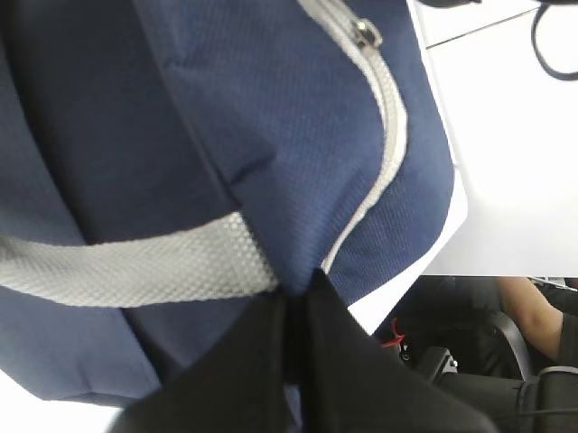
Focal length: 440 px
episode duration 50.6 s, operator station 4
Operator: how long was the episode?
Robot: The episode was 50.6 s long.
Operator: Let me know how far beyond the spot at 202,276 the spot at 486,102 sits along the viewing direction. Reply in plain English.
Robot: The spot at 486,102 is farther by 582 mm.
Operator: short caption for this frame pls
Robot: Navy fabric bag with pale strap on a white table
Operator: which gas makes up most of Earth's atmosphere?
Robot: Nitrogen makes up most of Earth's atmosphere, at about 78%.
Operator: I need to know if the spot at 219,69 is closer than 50 mm to the camera.
Robot: Nope
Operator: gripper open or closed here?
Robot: The gripper looks closed, pinching a fold of fabric.
Operator: Guess how far the spot at 320,340 is from the lens. Reply in plain English.
Robot: 83 mm, roughly.
Operator: Which one is closer to the lens, the grey handle at 136,267 or the spot at 60,409, in this image? Reply in plain English.
Robot: That's the grey handle at 136,267.
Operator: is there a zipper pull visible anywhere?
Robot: Yes, there's a metal zipper pull near the top of the photo.
